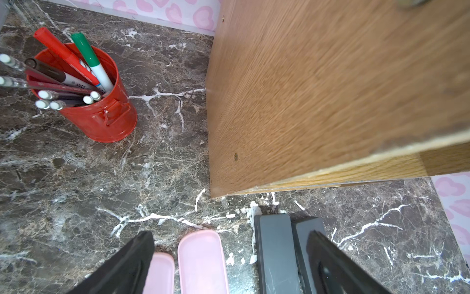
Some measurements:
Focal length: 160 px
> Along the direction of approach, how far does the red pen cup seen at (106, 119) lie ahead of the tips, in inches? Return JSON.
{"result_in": 6.3}
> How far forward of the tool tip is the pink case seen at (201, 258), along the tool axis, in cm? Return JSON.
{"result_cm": 9.9}
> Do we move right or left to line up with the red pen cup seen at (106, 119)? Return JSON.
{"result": "left"}
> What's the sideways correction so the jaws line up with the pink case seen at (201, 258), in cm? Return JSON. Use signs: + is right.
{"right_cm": -4.6}
